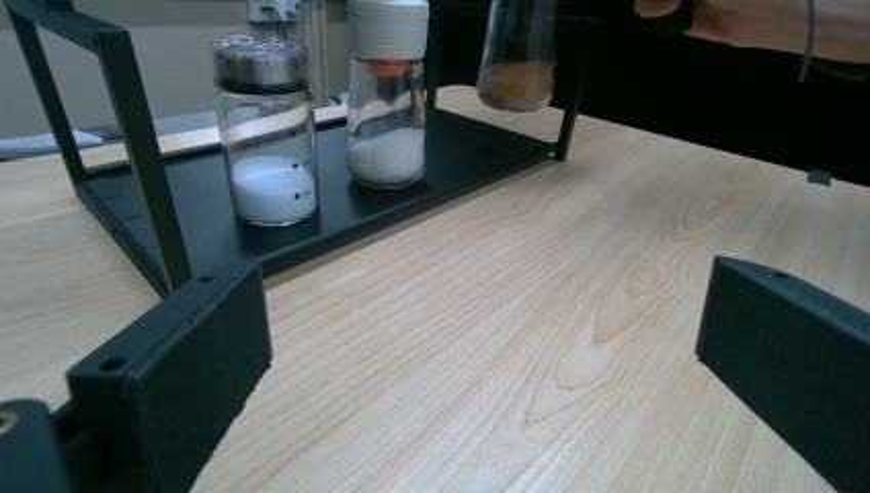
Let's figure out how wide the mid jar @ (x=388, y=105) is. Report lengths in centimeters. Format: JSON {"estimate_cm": 6}
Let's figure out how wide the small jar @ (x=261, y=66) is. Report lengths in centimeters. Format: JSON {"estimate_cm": 6}
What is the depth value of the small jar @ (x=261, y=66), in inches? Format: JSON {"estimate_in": 10}
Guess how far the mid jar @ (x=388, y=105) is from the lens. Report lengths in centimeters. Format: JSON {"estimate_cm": 36}
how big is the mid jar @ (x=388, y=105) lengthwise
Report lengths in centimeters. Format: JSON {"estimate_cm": 10}
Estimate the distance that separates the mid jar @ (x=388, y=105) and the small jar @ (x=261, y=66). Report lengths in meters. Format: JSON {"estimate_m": 0.12}
